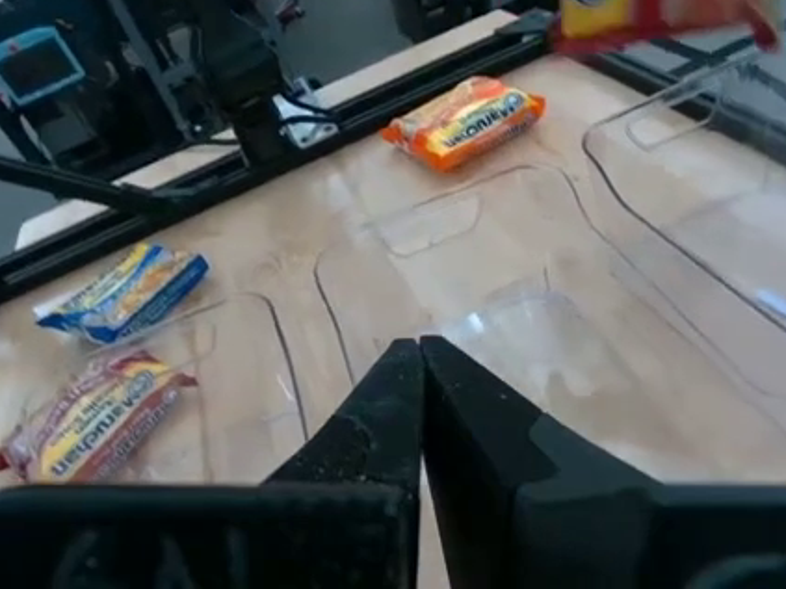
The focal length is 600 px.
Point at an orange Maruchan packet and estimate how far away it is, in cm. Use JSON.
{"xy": [478, 114], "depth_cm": 59.0}
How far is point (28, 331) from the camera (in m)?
0.620
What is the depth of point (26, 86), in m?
2.311
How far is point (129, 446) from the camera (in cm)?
43.6
